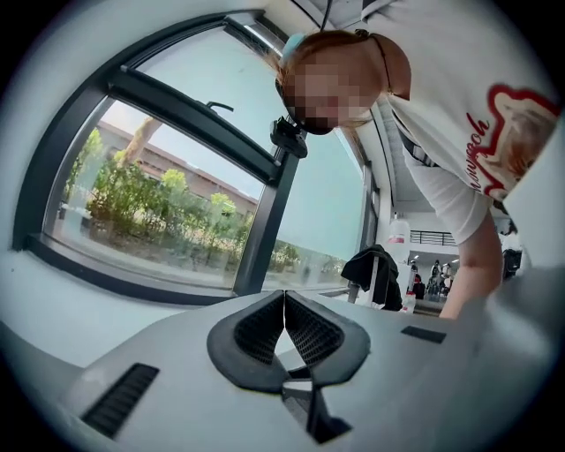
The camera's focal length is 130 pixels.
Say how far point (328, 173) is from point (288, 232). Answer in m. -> approximately 0.701 m
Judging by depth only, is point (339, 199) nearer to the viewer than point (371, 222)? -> yes
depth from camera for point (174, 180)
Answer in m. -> approximately 0.423 m
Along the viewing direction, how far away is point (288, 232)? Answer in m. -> approximately 0.807 m
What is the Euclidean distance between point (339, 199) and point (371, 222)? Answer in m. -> approximately 1.372 m
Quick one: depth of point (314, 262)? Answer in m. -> approximately 1.037 m
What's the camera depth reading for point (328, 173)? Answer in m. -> approximately 1.114 m
